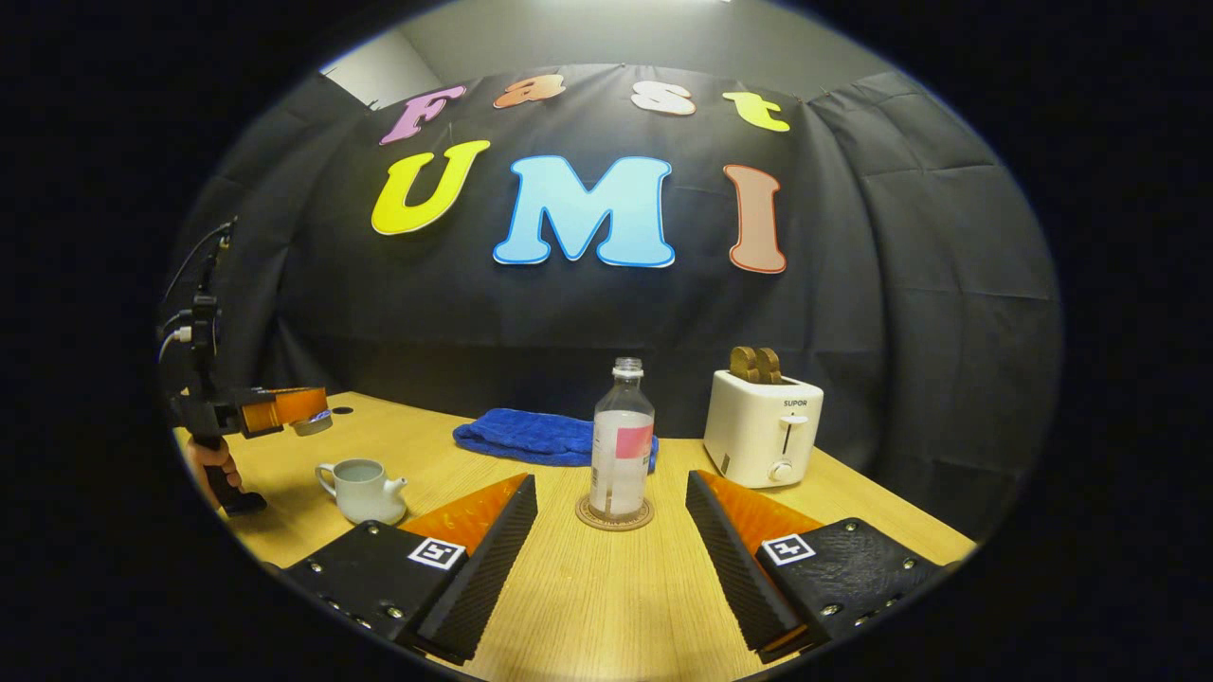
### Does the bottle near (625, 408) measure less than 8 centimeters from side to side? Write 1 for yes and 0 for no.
1

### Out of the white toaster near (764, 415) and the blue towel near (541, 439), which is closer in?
the white toaster

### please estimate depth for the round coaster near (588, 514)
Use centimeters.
28.6 centimeters

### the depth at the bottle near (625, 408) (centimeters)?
26.6 centimeters

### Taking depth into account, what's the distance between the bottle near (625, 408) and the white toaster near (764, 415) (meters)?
0.183 meters

